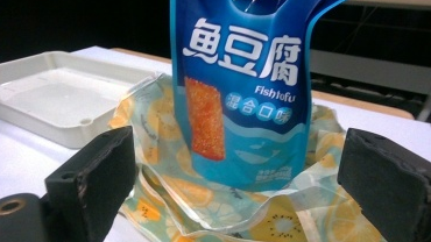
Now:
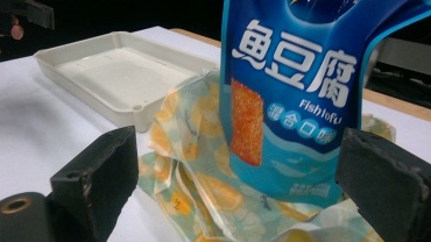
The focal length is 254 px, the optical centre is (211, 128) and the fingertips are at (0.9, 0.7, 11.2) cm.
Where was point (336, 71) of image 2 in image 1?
[284, 54]
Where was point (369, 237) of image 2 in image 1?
[339, 193]
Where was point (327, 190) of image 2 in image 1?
[290, 172]
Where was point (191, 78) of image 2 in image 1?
[143, 82]
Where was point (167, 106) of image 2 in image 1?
[120, 112]
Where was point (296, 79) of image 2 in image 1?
[248, 68]
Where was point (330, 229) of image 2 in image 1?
[306, 191]
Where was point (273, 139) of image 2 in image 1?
[234, 128]
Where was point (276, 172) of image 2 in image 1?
[241, 162]
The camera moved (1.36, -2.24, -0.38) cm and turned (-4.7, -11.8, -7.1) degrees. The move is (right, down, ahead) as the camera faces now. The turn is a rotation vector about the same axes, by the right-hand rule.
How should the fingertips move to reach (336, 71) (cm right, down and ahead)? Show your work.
In image 1: (284, 54)
Lens distortion: small
With the camera's turn undone = (284, 54) rotated by (4.7, 11.8, 7.1) degrees = (360, 37)
Shift in y = 37 - 71 = -34 px
Pixels from centre = 37 - 128 = -91 px
Depth = (focal length · move down - pixels from centre · move ahead) / shift = (254 · (-2.24) - (-91) · (-0.38)) / (-34) = (-568.96 - 34.58) / (-34) = -603.54 / (-34) = 17.8 cm
Right of the camera = (x - centre x) · depth / focal length = (336 - 211) · 17.8 / 254 = 8.8 cm
Down from the camera = (y - centre y) · depth / focal length = (71 - 128) · 17.8 / 254 = -4.0 cm
Offset = (right, down, depth) - fingertips = (8.8, -4.0, 17.8) - (0.9, 0.7, 11.2) = (7.9, -4.7, 6.6) cm
Between the fingers? no
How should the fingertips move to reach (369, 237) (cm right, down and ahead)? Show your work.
In image 1: (339, 193)
Lens distortion: small
With the camera's turn undone = (339, 193) rotated by (4.7, 11.8, 7.1) degrees = (400, 199)
Shift in y = 199 - 237 = -38 px
Pixels from centre = 199 - 128 = 71 px
Depth = (focal length · move down - pixels from centre · move ahead) / shift = (254 · (-2.24) - 71 · (-0.38)) / (-38) = (-568.96 - (-26.98)) / (-38) = -541.98 / (-38) = 14.3 cm
Right of the camera = (x - centre x) · depth / focal length = (369 - 211) · 14.3 / 254 = 8.9 cm
Down from the camera = (y - centre y) · depth / focal length = (237 - 128) · 14.3 / 254 = 6.1 cm
Offset = (right, down, depth) - fingertips = (8.9, 6.1, 14.3) - (0.9, 0.7, 11.2) = (8.0, 5.4, 3.1) cm
Between the fingers? no
